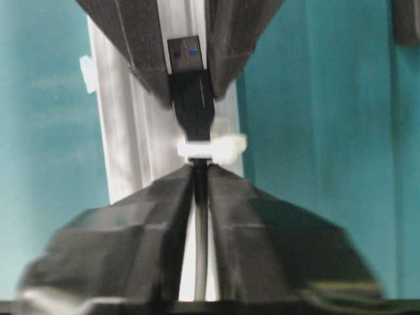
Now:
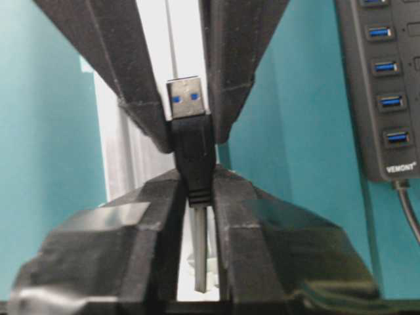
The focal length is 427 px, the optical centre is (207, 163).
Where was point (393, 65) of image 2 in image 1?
out of view
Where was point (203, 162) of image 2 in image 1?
moved
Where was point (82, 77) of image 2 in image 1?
out of view
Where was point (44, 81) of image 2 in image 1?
out of view
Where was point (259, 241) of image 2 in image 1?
on the gripper
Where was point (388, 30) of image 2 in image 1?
out of view
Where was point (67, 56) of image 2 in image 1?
out of view
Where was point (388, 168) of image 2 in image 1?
out of view
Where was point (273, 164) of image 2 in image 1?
[290, 19]
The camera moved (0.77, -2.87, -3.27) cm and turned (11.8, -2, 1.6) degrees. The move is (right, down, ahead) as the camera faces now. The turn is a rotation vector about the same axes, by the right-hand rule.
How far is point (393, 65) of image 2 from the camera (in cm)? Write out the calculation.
In image 1: out of view, so can't triangulate
Estimated depth ≈ 24.8 cm
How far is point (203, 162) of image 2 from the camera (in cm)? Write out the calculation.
In image 1: it moved, so can't triangulate
Estimated depth ≈ 13.4 cm
